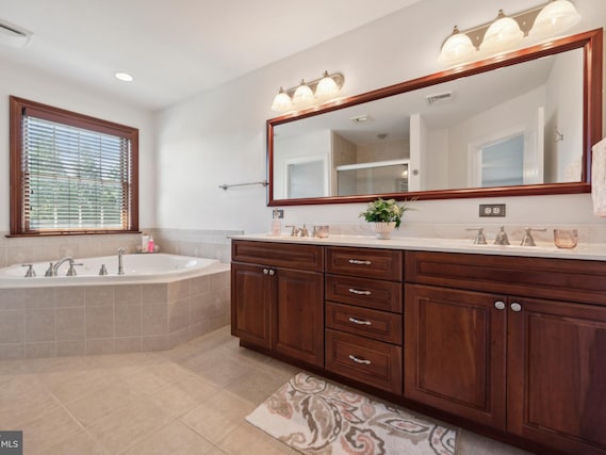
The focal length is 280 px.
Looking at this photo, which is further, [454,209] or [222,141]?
[222,141]

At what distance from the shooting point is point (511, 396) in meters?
1.22

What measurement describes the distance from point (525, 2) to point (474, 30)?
0.25 meters

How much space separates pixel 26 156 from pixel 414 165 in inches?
140

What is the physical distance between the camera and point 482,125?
1738mm

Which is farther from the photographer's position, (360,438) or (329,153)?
(329,153)

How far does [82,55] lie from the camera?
239cm

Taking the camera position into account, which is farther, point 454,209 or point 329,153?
point 329,153

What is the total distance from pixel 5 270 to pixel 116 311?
48.4 inches

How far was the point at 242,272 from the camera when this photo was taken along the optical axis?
81.6 inches

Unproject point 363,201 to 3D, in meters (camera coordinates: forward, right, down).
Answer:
(2.10, 0.44, -0.19)

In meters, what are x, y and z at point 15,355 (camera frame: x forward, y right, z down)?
(1.92, -2.06, 0.92)

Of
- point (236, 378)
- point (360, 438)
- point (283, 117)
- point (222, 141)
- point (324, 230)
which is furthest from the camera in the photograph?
point (222, 141)

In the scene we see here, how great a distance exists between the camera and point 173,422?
1.39 metres

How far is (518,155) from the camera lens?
5.34 feet

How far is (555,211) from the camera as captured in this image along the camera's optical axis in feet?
5.09

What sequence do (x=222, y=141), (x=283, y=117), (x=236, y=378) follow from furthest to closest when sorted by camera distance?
(x=222, y=141), (x=283, y=117), (x=236, y=378)

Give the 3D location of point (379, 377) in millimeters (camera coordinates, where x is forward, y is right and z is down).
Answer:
(1519, 401, 795)

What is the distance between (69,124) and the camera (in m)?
2.91

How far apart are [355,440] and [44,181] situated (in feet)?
11.7

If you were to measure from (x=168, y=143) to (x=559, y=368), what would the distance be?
3885 millimetres

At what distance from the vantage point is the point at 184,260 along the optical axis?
10.1ft

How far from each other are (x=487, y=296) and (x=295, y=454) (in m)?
1.08
